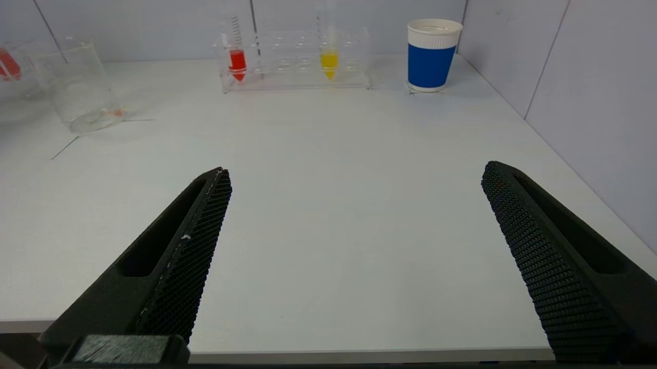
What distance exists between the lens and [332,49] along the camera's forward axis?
1.713 ft

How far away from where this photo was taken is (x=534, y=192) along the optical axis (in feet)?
0.33

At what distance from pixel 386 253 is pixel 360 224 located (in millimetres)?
38

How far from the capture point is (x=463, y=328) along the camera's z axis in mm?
221

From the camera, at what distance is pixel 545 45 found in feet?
1.29

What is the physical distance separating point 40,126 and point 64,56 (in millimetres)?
137

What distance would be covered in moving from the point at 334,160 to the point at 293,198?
0.08 metres

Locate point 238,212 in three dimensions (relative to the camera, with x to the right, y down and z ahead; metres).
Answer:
(-0.087, 0.022, 0.316)

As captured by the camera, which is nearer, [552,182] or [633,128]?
[633,128]

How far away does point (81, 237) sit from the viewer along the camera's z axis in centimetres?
29.5

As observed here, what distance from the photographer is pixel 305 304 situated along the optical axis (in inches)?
9.36

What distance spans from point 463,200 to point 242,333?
0.23m

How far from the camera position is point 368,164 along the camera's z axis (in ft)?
1.22

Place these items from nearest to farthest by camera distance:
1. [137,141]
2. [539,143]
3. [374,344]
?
1. [374,344]
2. [539,143]
3. [137,141]

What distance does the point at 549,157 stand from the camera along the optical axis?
0.37 m

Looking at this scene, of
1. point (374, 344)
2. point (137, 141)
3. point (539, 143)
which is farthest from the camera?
point (137, 141)

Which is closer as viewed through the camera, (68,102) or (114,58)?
(68,102)

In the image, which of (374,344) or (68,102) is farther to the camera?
(68,102)

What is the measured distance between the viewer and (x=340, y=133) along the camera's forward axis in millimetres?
426

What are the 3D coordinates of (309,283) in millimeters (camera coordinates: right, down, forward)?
(-16, 71, 252)

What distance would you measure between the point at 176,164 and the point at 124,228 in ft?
0.34

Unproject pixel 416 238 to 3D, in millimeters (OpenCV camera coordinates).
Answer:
(73, 42, 285)
